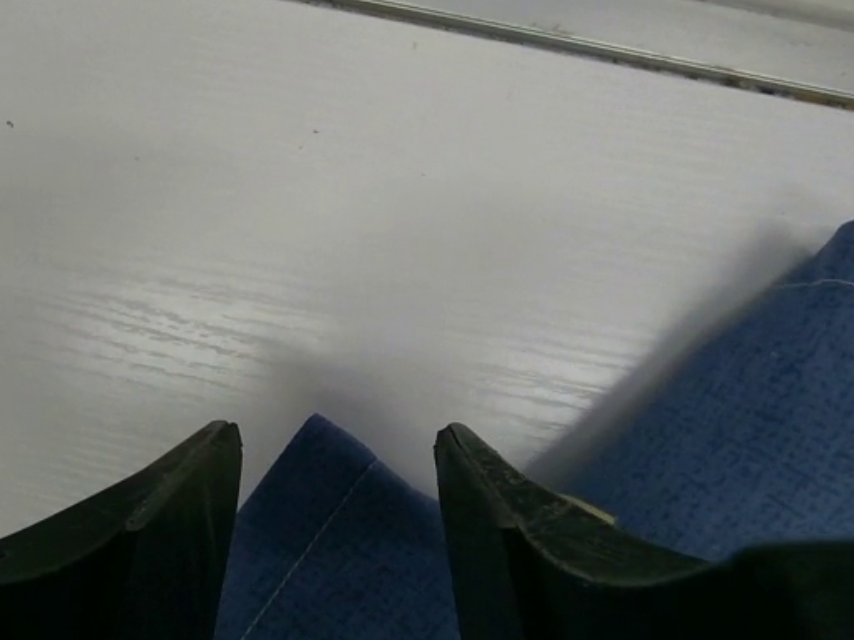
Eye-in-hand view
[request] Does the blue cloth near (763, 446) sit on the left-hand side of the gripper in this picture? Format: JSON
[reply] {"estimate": false}
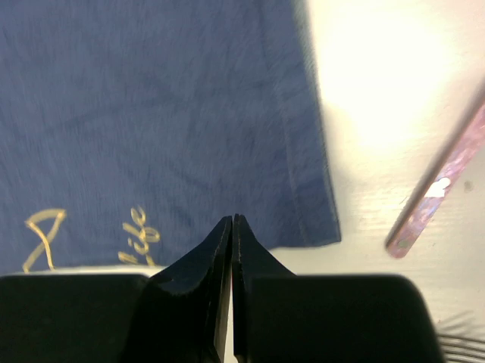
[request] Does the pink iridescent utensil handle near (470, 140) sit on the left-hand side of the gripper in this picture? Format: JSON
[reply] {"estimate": false}
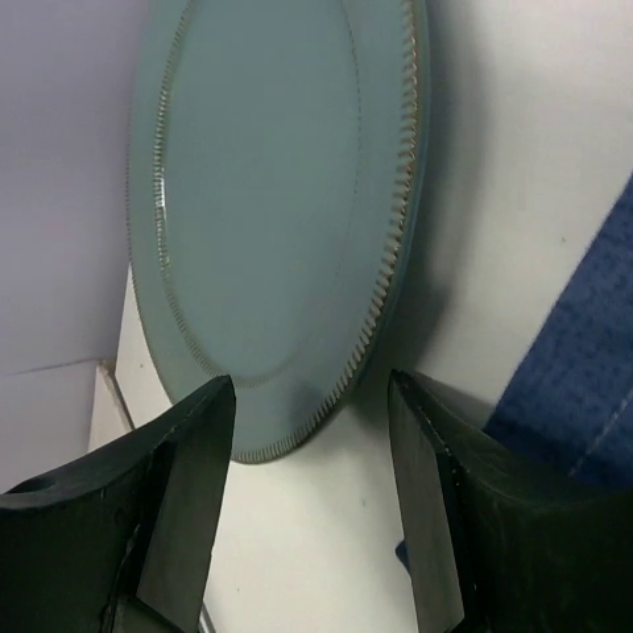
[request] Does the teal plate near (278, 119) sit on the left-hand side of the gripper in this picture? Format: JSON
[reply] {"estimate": true}
